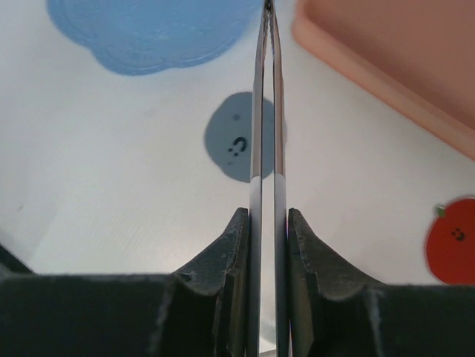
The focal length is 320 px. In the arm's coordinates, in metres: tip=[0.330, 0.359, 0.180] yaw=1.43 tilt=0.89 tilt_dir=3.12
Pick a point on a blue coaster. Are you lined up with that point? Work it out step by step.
Blue coaster: pixel (145, 36)
Where the gripper would land if lowered straight down: (298, 194)
Error right in the picture ≈ -0.161 m
Error up in the picture ≈ 0.165 m
Picture right, in the arm's axes = (cos(yaw), sin(yaw)) = (cos(1.43), sin(1.43)) = (0.140, 0.990)
Picture up, in the arm's axes = (-sin(yaw), cos(yaw)) = (-0.990, 0.140)
Move = error right × picture right + error up × picture up = -0.161 × (0.140, 0.990) + 0.165 × (-0.990, 0.140) = (-0.186, -0.136) m
Target = tip + move = (0.330, 0.359) + (-0.186, -0.136) = (0.144, 0.223) m
Distance to move = √((-0.186)² + (-0.136)²) = 0.230 m
Lined up (within 0.02 m)? 0.230 ≥ 0.02, so no
